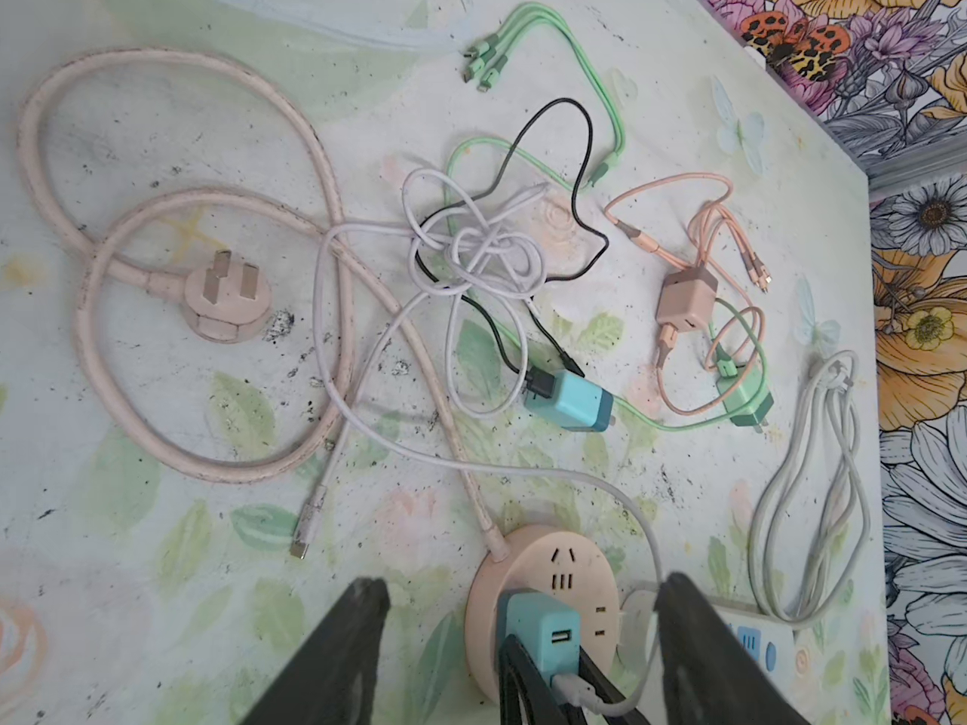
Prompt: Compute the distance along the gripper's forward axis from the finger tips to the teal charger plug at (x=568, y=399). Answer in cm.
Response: 20.6 cm.

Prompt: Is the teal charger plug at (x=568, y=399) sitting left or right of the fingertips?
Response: Right.

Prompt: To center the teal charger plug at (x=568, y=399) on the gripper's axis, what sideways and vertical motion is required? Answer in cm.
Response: 3.2 cm right / 10.0 cm down.

